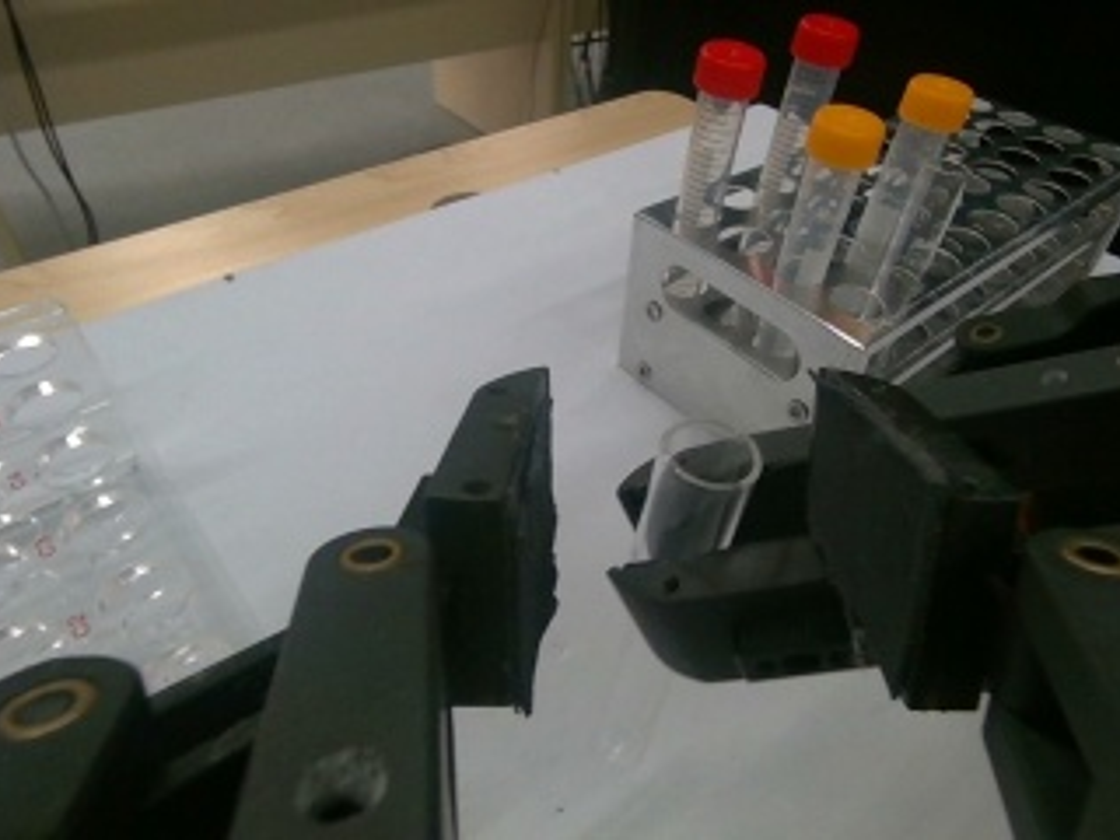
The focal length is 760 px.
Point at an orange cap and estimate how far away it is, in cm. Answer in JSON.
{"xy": [845, 141], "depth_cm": 21.4}
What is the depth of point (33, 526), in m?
0.166
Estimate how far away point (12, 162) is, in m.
1.552
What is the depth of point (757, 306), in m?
0.253
